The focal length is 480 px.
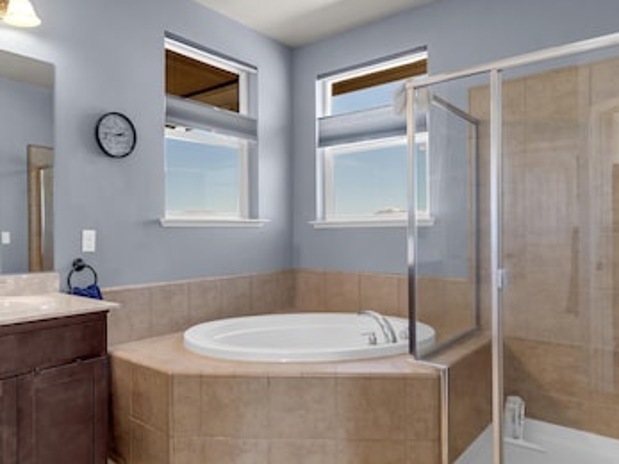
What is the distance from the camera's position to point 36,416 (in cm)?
162

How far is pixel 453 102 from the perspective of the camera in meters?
2.58

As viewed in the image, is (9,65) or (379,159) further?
(379,159)

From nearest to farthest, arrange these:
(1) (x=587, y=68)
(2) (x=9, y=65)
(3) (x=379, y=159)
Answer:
(2) (x=9, y=65)
(1) (x=587, y=68)
(3) (x=379, y=159)

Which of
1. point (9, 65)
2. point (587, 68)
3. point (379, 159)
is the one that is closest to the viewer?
point (9, 65)

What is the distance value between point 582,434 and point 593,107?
5.07 ft

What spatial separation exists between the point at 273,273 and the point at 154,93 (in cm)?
157

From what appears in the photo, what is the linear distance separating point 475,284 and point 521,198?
451 mm

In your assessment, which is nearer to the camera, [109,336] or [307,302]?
[109,336]

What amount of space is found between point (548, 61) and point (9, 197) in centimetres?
244

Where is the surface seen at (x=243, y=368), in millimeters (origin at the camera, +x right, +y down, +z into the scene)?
(-308, 608, 2112)

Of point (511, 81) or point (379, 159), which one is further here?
point (379, 159)

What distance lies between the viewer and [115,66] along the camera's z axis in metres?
2.52

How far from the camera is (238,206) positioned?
3533mm

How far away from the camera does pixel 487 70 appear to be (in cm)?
226

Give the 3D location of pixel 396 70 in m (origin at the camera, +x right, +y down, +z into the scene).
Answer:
(0.57, -1.13, 3.52)

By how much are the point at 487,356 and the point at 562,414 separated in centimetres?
61

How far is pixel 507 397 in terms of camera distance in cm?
234

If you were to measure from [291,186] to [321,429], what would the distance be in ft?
6.92

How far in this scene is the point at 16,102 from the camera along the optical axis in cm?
207

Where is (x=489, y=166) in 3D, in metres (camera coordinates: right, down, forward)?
(0.81, -0.30, 2.42)

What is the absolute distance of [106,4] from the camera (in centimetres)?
248

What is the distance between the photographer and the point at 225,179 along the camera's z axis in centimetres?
343
